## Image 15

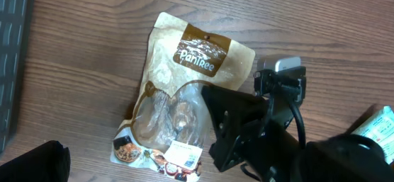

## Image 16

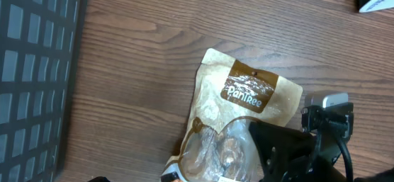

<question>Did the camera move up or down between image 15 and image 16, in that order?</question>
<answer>up</answer>
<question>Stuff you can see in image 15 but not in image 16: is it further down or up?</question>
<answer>down</answer>
